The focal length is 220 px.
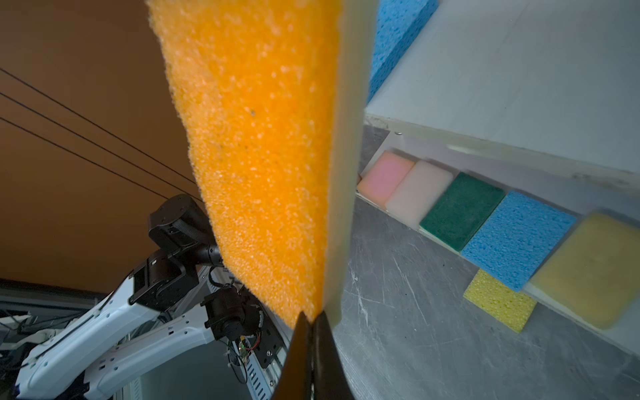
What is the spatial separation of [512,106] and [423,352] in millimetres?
392

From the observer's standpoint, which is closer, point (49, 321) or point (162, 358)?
point (162, 358)

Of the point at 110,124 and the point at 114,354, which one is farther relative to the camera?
the point at 110,124

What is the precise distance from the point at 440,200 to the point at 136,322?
1.721 feet

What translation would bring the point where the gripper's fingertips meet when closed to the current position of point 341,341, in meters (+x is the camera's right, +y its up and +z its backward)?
(0.059, -0.228, -0.359)

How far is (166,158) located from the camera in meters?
0.60

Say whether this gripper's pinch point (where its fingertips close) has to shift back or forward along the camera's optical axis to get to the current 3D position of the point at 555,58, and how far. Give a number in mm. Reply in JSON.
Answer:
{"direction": "forward", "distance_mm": 42}

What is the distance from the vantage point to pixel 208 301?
471 millimetres

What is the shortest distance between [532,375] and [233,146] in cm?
47.3

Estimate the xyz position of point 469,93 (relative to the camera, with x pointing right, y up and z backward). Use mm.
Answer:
(109, 65, -156)

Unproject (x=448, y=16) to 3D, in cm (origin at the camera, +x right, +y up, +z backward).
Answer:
(12.2, 14.9, -20.1)

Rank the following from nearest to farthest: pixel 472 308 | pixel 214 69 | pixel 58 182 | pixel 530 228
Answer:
pixel 214 69 → pixel 530 228 → pixel 472 308 → pixel 58 182

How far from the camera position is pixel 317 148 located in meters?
0.06

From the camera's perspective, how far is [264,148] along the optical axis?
72 mm

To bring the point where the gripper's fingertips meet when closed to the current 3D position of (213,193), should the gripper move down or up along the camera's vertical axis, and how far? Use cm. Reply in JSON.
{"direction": "up", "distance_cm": 5.1}

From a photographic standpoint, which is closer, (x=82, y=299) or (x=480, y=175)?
(x=480, y=175)

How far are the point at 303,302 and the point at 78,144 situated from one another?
2.143 feet

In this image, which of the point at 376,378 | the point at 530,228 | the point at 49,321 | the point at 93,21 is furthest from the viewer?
the point at 49,321

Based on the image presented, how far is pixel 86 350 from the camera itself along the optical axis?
0.33 meters

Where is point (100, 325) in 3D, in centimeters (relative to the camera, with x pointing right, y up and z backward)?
(-30.8, -18.0, -32.7)

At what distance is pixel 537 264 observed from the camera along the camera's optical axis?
0.965 feet

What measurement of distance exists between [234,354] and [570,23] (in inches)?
28.25

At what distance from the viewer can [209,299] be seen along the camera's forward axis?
18.63 inches

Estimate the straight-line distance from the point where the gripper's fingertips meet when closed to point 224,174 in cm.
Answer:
7.0

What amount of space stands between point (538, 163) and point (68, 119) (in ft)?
2.36

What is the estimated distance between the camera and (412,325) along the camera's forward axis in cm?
40.4

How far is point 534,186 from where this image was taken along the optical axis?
344mm
